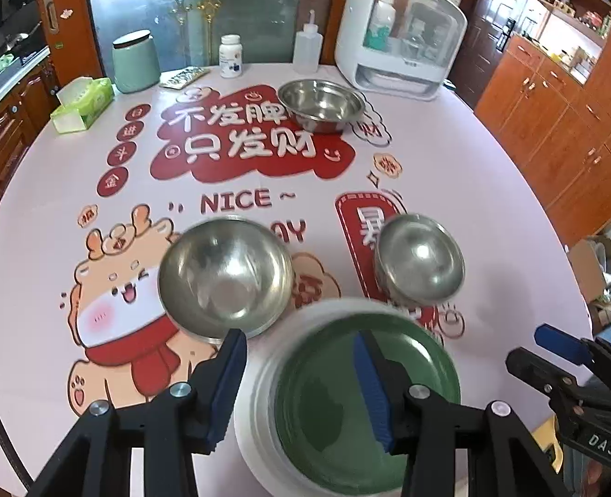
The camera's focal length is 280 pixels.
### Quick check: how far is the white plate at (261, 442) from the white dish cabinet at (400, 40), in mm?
approximately 746 mm

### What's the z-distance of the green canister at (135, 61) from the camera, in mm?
approximately 439 mm

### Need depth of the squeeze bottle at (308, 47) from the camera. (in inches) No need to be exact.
approximately 21 in

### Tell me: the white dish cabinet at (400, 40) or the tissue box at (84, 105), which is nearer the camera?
the tissue box

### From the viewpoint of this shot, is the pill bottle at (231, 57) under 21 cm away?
nope

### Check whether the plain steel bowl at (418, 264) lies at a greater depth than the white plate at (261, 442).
yep

